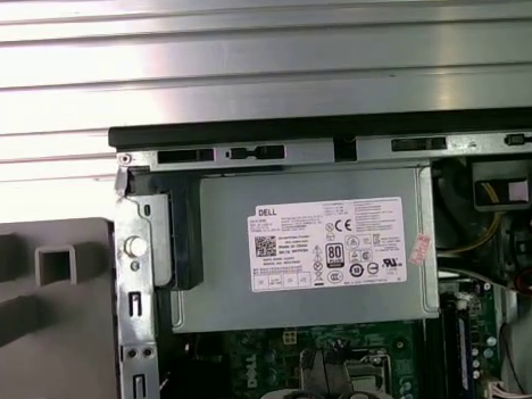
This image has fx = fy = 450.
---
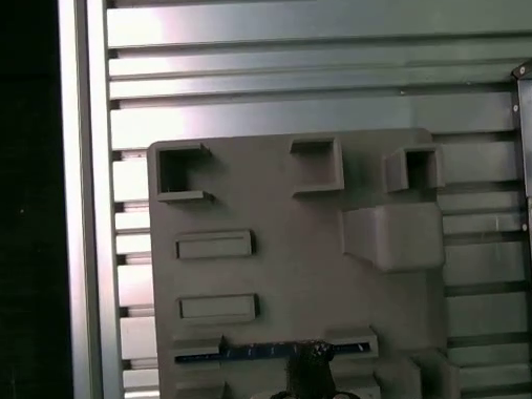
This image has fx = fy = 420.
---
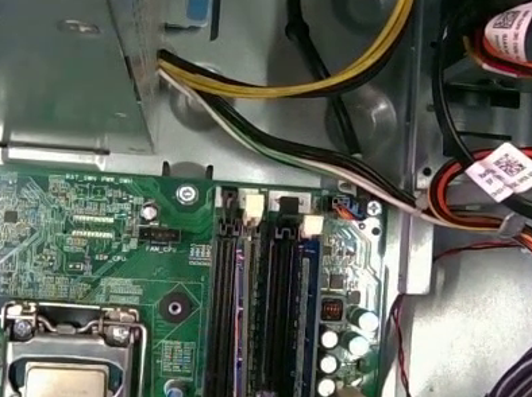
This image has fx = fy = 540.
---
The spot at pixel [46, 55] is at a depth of 3.5 inches.
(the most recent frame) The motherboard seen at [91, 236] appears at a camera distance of 7.7 inches.
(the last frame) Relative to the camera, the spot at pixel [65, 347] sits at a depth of 7.4 inches.
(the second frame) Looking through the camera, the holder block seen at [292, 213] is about 12.2 inches away.
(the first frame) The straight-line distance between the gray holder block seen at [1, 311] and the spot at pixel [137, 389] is 7.3 inches.
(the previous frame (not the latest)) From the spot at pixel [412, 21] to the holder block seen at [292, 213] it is 7.0 inches.
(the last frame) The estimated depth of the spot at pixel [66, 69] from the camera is 3.7 inches.
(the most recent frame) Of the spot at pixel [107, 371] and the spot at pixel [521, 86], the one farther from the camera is the spot at pixel [521, 86].
